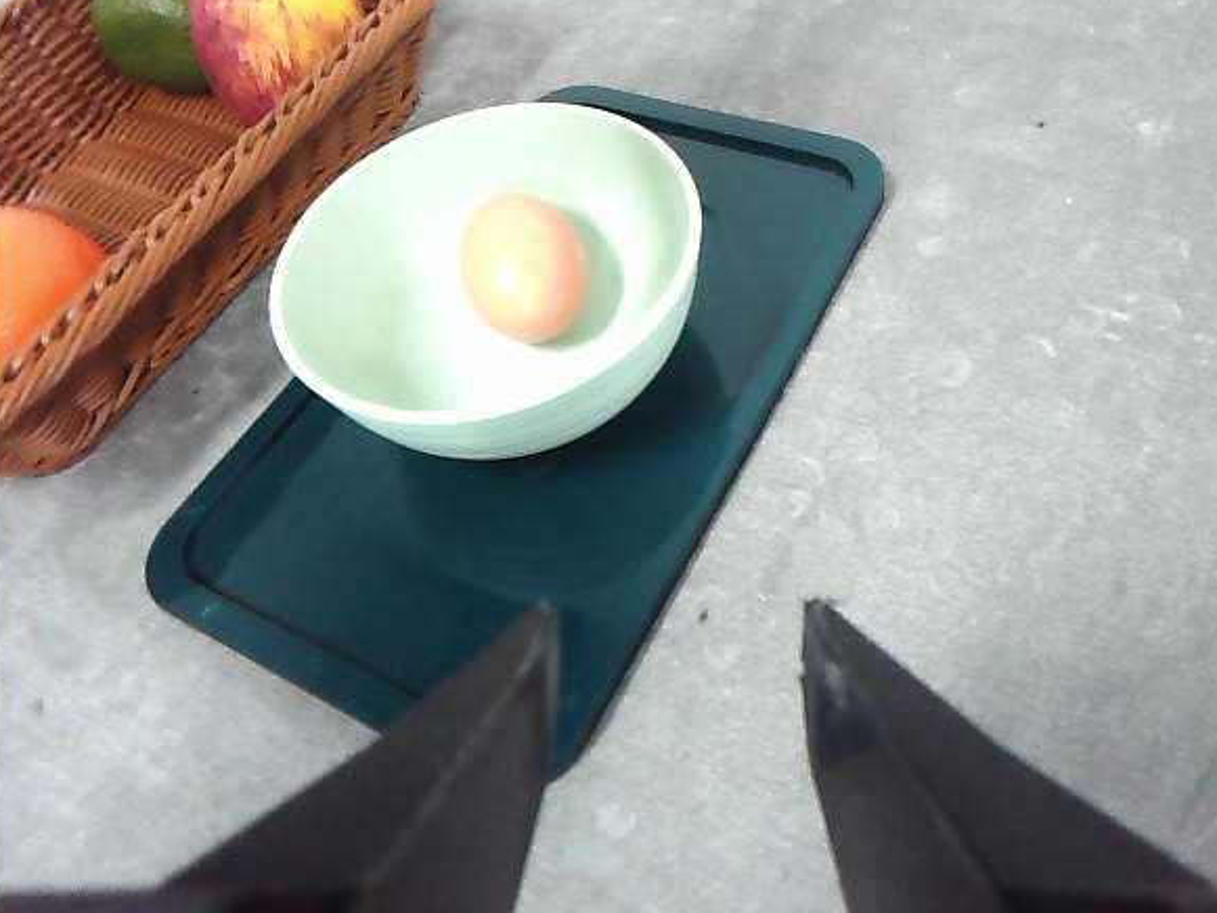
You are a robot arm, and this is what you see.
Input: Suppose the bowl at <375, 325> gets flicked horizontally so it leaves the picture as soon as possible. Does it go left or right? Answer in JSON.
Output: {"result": "left"}
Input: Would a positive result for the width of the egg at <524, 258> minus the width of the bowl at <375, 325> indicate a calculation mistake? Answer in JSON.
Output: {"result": "yes"}
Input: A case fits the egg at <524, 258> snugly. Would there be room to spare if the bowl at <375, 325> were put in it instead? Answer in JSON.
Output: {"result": "no"}
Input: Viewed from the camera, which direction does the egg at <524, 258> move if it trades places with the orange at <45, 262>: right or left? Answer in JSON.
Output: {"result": "left"}
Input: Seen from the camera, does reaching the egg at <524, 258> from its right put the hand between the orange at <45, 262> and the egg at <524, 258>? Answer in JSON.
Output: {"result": "no"}
